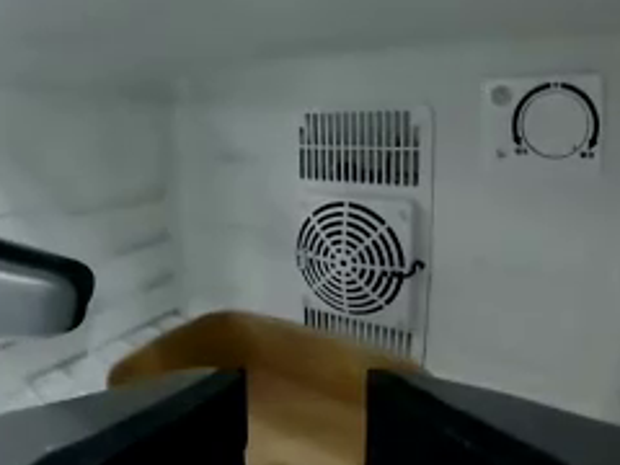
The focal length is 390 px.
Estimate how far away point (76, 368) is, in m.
0.262
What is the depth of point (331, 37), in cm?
20.7
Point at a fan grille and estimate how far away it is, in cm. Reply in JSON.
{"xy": [350, 251], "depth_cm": 25.0}
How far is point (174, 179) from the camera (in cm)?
34.4
